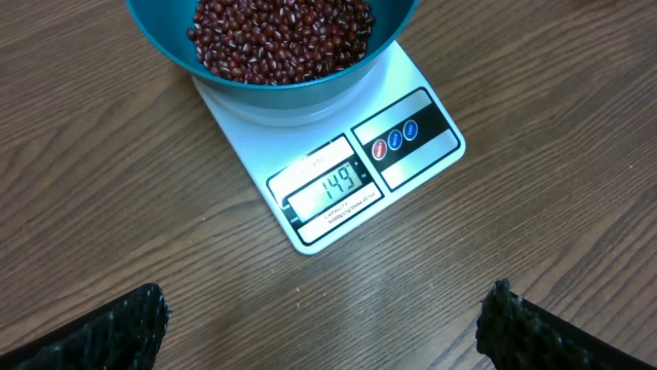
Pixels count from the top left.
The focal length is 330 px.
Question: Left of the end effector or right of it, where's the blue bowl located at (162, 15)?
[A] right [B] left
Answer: B

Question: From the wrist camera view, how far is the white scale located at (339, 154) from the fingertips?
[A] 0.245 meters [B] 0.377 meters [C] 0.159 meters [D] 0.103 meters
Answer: C

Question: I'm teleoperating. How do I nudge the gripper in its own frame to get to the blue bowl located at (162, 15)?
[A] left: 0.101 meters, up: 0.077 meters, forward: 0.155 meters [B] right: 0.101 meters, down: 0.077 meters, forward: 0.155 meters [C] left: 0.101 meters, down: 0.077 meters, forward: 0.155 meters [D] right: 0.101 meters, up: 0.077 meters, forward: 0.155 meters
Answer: A

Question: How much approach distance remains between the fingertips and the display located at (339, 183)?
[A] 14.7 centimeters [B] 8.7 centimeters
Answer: A

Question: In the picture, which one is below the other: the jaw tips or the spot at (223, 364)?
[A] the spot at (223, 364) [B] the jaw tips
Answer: A

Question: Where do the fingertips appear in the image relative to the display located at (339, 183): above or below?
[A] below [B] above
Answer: A

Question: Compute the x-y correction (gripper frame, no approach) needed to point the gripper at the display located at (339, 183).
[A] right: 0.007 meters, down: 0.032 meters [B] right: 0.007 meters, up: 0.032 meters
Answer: A

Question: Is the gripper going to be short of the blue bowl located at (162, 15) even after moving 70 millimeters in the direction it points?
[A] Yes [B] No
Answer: A

